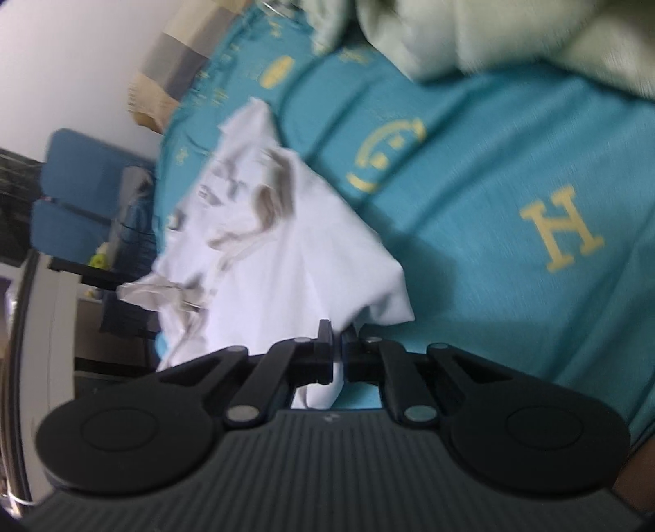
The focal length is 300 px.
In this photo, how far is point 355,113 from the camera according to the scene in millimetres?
272

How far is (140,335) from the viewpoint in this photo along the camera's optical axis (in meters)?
1.324

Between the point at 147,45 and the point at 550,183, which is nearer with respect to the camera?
the point at 550,183

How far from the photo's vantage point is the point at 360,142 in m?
0.254

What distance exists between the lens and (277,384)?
0.228 ft

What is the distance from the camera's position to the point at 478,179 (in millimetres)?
176

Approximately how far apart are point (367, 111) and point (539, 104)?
0.159 m

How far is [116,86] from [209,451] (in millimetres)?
1441

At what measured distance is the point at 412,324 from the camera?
0.596 ft

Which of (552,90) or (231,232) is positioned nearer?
(552,90)

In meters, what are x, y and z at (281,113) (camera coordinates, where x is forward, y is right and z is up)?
(0.362, -0.067, 0.185)

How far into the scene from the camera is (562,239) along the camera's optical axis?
0.439ft

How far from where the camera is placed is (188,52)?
2.402 ft

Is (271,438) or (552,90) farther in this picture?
(552,90)

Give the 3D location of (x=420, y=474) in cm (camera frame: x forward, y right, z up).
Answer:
(4.0, 1.5, -3.7)

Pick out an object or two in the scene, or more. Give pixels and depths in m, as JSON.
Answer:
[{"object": "teal sheet", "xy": [491, 172], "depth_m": 0.171}, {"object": "pale green duvet", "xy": [491, 32], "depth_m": 0.134}]

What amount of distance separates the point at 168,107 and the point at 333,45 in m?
0.756

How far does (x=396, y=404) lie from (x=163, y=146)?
1.029m
